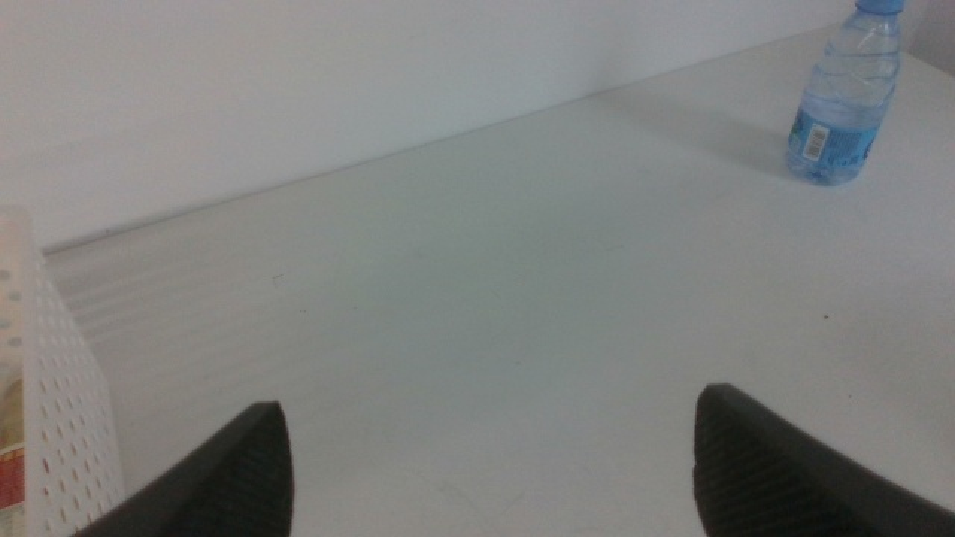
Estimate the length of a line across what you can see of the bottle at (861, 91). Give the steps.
True span: about 6.2 cm
Endpoints: (813, 71), (889, 104)
Span in pixels = sqrt((889 - 813)^2 + (104 - 71)^2) = 83 px
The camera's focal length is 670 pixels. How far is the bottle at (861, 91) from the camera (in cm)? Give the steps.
Distance = focal length * true span / span in pixels = 670 * 6.2 / 83 = 50.0 cm
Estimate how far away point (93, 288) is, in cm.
56.0
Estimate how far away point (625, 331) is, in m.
0.489
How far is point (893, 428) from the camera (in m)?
0.415
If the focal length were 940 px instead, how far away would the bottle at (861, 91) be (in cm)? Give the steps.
Distance = focal length * true span / span in pixels = 940 * 6.2 / 83 = 70.2 cm
